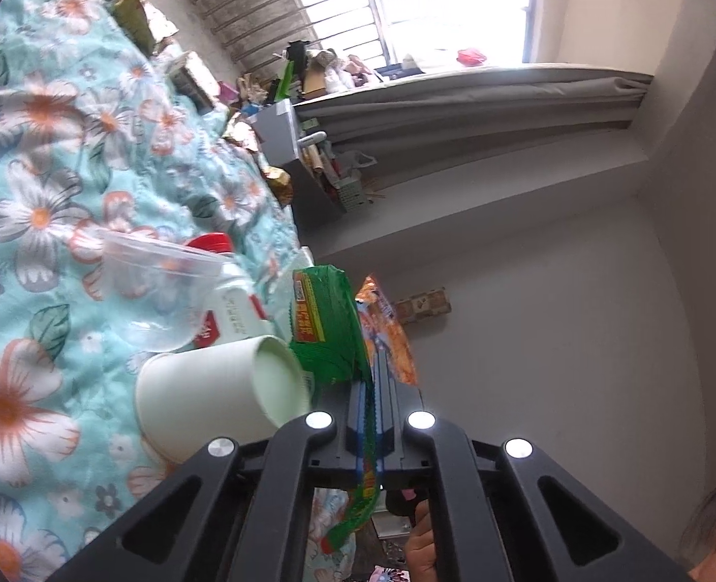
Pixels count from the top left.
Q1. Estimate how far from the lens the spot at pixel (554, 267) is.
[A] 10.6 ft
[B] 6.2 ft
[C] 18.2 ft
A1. B

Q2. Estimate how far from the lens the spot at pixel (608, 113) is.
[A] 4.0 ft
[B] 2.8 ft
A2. A

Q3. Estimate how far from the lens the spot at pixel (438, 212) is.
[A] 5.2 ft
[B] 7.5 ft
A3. A

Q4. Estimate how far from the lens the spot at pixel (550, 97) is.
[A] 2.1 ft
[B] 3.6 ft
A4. B

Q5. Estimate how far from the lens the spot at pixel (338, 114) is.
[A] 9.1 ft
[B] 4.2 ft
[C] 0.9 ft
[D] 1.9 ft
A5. B

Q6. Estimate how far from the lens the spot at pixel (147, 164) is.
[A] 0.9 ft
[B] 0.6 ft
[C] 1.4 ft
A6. B

